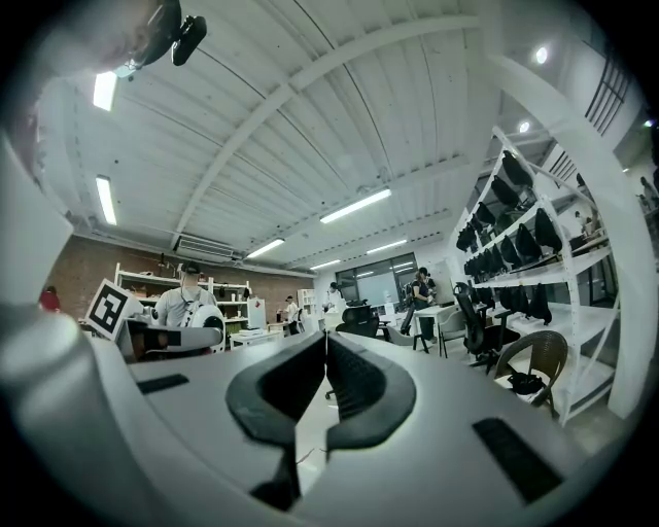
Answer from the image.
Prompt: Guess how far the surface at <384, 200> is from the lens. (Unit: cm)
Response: approximately 281.1 centimetres

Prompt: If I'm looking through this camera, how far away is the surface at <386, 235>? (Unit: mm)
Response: approximately 4162 millimetres

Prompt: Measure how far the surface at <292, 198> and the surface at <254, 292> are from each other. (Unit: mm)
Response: approximately 3446 millimetres

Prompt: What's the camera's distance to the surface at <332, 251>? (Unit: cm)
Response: approximately 493.8 centimetres

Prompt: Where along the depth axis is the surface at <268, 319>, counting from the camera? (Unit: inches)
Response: approximately 182.0 inches

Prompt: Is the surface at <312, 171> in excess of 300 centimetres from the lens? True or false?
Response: false

